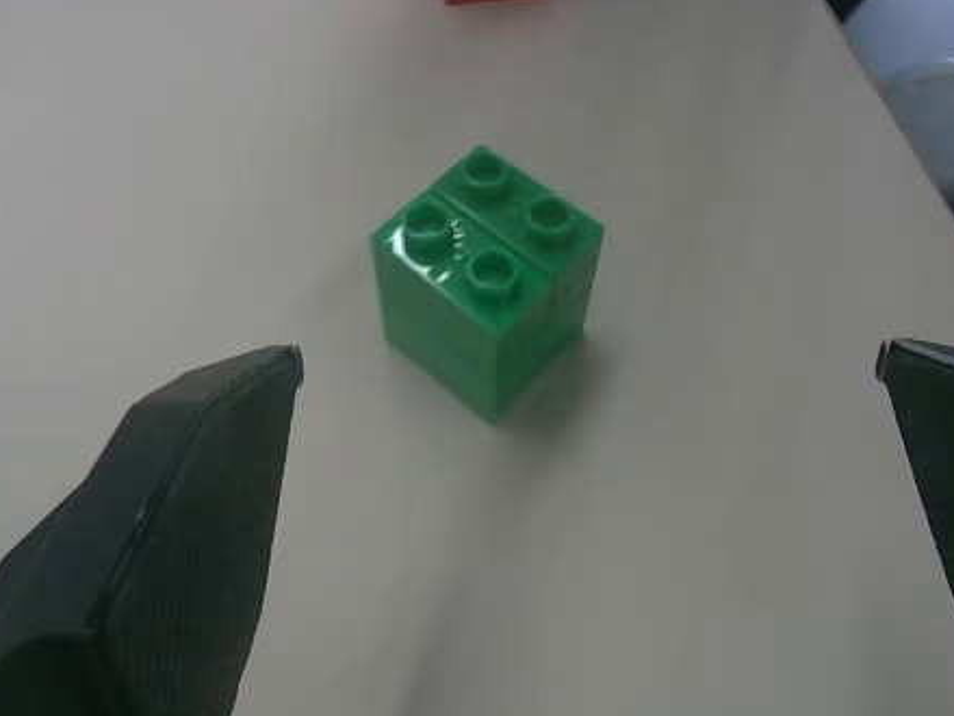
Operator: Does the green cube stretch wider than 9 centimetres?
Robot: no
